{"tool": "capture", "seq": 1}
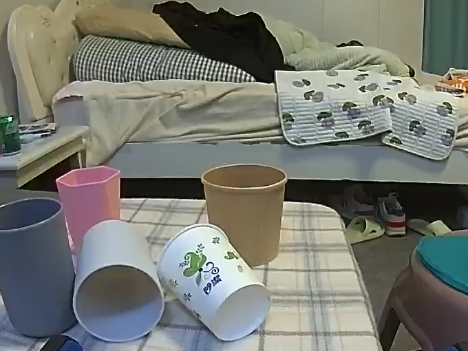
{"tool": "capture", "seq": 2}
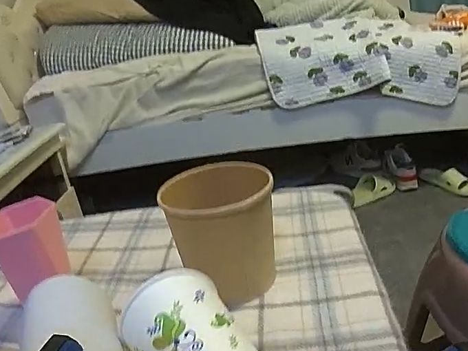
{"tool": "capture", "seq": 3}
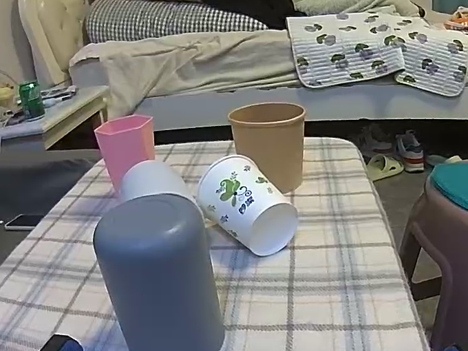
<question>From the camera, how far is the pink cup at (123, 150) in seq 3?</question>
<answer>about 0.444 metres</answer>
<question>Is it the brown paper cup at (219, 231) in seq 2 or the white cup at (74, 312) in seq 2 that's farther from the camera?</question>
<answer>the brown paper cup</answer>
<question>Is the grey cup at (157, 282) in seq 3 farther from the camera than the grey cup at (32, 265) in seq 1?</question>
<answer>no</answer>
